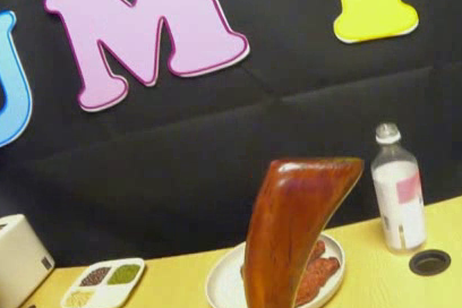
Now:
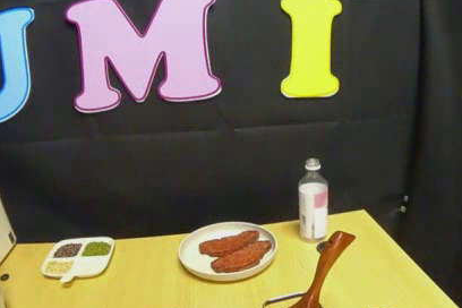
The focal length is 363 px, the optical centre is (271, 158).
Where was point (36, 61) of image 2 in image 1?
[29, 65]
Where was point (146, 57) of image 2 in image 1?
[144, 28]
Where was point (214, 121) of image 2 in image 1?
[252, 93]
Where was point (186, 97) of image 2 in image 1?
[206, 68]
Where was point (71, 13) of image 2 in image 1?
[50, 2]
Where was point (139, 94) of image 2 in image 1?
[148, 76]
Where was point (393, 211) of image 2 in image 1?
out of view
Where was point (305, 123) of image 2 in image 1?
[380, 76]
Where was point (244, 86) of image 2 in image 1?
[280, 39]
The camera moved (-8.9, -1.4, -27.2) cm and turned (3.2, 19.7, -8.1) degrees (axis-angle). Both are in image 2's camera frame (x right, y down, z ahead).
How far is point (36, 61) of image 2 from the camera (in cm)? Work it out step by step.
Match in image 1: (29, 65)
Lens distortion: too large to triangulate
Estimated depth ≈ 70.3 cm
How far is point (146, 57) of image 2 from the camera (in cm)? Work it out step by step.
Match in image 1: (144, 28)
Lens distortion: too large to triangulate
Estimated depth ≈ 77.4 cm
